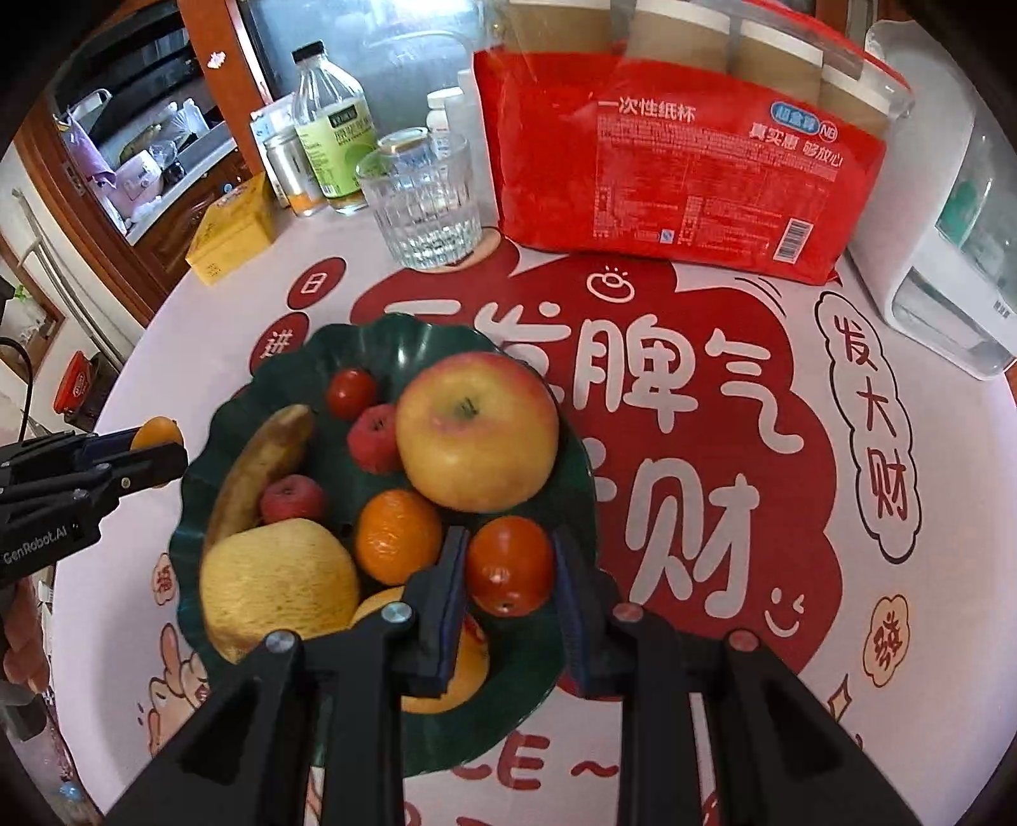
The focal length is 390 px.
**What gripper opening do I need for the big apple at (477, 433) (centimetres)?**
approx. 6.4 centimetres

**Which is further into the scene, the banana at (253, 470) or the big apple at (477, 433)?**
the banana

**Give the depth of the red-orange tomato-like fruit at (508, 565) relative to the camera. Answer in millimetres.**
approx. 103 millimetres

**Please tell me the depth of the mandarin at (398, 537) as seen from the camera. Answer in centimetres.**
approx. 14.1 centimetres

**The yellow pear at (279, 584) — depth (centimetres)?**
approx. 10.8 centimetres

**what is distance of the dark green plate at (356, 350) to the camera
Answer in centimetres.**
approx. 21.0 centimetres

